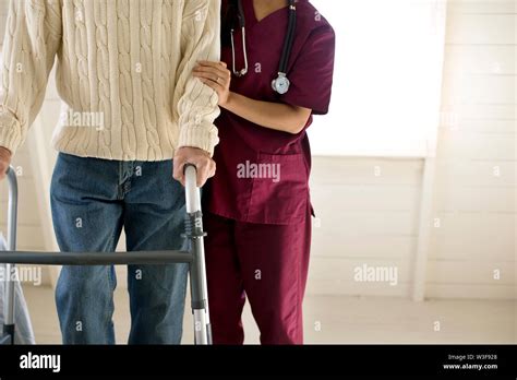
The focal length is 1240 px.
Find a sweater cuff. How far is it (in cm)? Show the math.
Location: (199, 138)
Endpoints: (180, 135), (218, 141)
Apparent size = sqrt((218 - 180)**2 + (141 - 135)**2) = 38 px
True size ~ 10.4 cm
Depth = focal length * true size / apparent size = 1240 * 10.4 / 38 = 339.4 cm
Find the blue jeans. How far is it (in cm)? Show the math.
Location: (100, 229)
Endpoints: (109, 162), (131, 343)
Apparent size = sqrt((131 - 109)**2 + (343 - 162)**2) = 182 px
True size ~ 52.0 cm
Depth = focal length * true size / apparent size = 1240 * 52.0 / 182 = 354.3 cm
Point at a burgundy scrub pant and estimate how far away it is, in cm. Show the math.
Location: (256, 277)
Endpoints: (251, 223), (262, 343)
Apparent size = sqrt((262 - 251)**2 + (343 - 223)**2) = 121 px
True size ~ 37.7 cm
Depth = focal length * true size / apparent size = 1240 * 37.7 / 121 = 386.3 cm
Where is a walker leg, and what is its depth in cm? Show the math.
Location: (196, 259)
Endpoints: (190, 165), (203, 342)
Apparent size = sqrt((203 - 190)**2 + (342 - 165)**2) = 177 px
True size ~ 45.5 cm
Depth = focal length * true size / apparent size = 1240 * 45.5 / 177 = 318.8 cm
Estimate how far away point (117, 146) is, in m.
3.460
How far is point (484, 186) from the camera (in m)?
5.343
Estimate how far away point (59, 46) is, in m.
3.469
